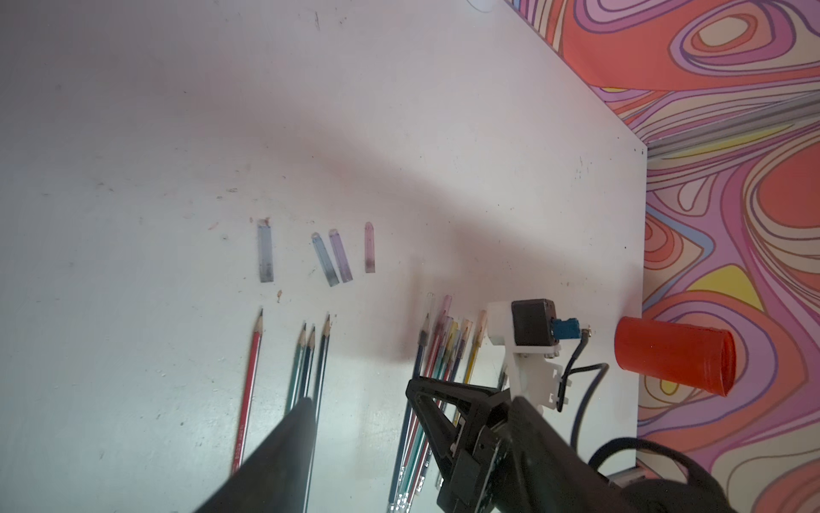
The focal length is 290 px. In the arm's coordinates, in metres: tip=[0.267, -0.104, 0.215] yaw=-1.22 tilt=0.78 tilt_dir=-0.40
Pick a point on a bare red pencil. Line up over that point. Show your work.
Bare red pencil: pixel (257, 330)
Spot straight below the gripper: (288, 326)
Offset right in the picture ≈ -0.026 m
Offset up in the picture ≈ 0.000 m
Picture right, in the arm's axes = (cos(yaw), sin(yaw)) = (cos(-1.22), sin(-1.22)) = (0.344, -0.939)
Picture up, in the arm's axes = (-sin(yaw), cos(yaw)) = (0.939, 0.344)
Move = offset right × picture right + offset up × picture up = -0.026 × (0.344, -0.939) + 0.000 × (0.939, 0.344) = (-0.009, 0.024) m
Goal = tip + move = (0.267, -0.104) + (-0.009, 0.024) = (0.258, -0.080) m
Distance to move = √((-0.009)² + 0.024²) = 0.026 m
Lined up already (within 0.02 m)? 0.026 ≥ 0.02, so no
